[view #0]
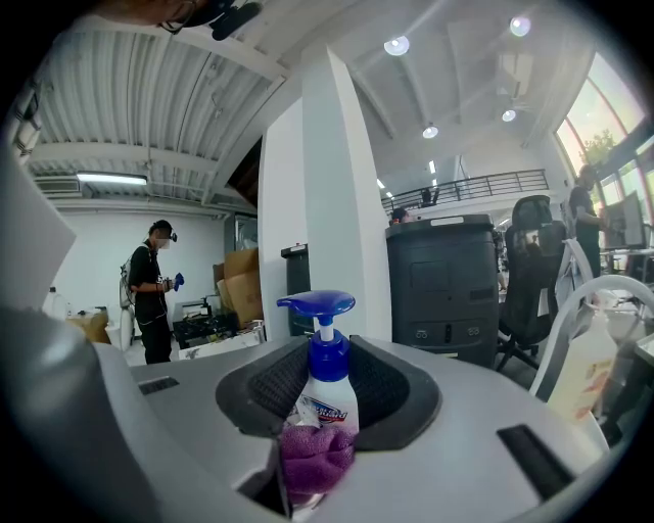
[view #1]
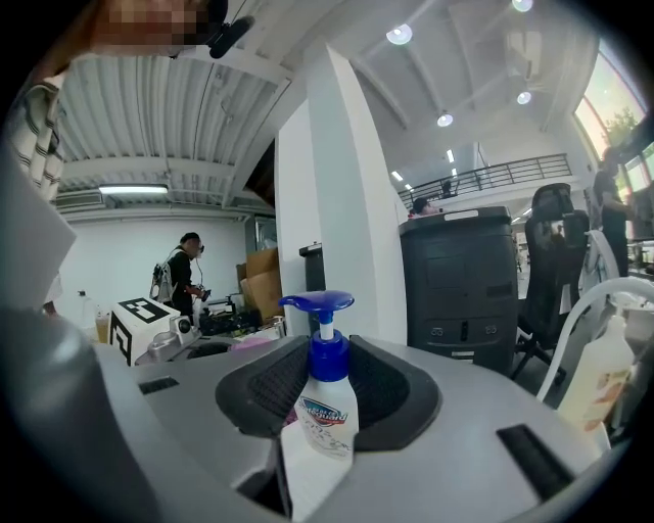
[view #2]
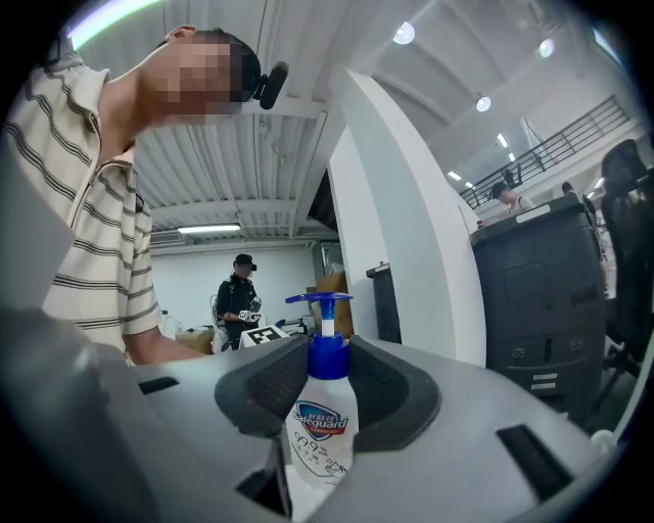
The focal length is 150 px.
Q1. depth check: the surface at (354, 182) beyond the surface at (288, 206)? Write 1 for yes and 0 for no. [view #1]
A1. 0

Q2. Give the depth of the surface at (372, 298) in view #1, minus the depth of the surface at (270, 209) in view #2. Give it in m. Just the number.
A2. -2.25

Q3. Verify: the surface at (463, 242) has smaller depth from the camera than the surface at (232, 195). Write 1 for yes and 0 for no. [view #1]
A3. 1

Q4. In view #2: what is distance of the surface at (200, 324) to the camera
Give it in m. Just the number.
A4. 2.82

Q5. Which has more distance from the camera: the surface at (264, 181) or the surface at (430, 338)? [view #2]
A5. surface at (264, 181)

